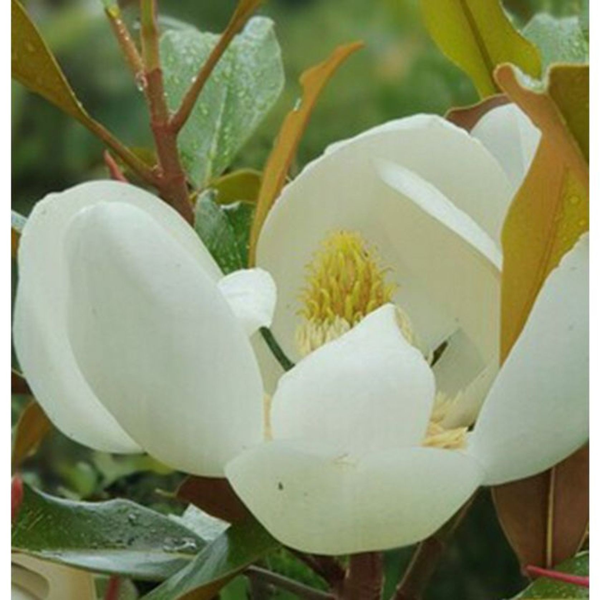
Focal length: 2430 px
Query: Work out how far the green leaf at pixel (103,536) is from the camera's viewpoint. In centimeters, please.
Result: Approximately 81.1 cm
Query: Find the distance between the white magnolia flower at pixel (409,340) and the camera. In centimeters, please.
Result: Approximately 80.2 cm
Query: In the actual world, point (549,261) is how far from the green leaf at pixel (103,536) (centimeters)?
Result: Approximately 18.2 cm
Query: What's the depth of point (110,225) in this frame (centimeters)?
Result: Approximately 72.5 cm
Query: Guess how far the white petal at pixel (160,342) is from the lens. In centimeters, please.
Result: Approximately 72.6 cm
Query: For this image, determine the depth of point (549,261). In centimeters, please.
Result: Approximately 73.9 cm
